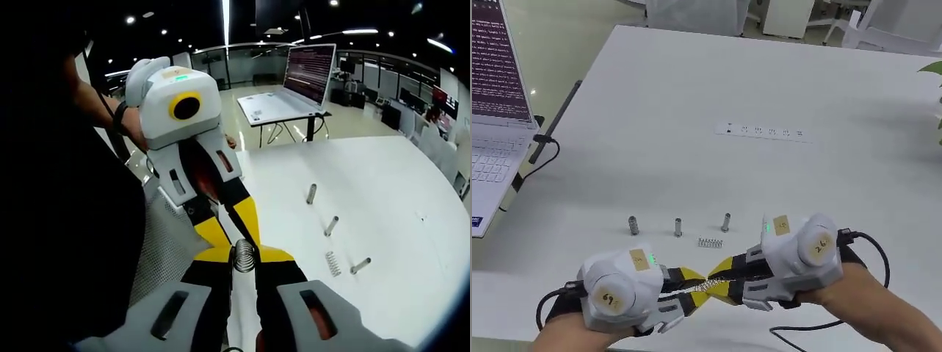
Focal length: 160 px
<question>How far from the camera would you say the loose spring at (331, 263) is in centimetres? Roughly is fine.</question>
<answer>23 cm.</answer>
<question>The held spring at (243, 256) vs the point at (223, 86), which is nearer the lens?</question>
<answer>The held spring at (243, 256).</answer>
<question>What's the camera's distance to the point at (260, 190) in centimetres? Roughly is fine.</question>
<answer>41 cm.</answer>
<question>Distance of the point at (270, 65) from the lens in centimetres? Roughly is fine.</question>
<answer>446 cm.</answer>
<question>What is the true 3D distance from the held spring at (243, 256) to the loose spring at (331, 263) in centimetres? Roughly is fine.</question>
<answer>23 cm.</answer>
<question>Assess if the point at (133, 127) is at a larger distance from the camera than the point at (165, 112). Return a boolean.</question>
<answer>True</answer>
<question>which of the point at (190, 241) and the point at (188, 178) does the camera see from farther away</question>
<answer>The point at (190, 241).</answer>
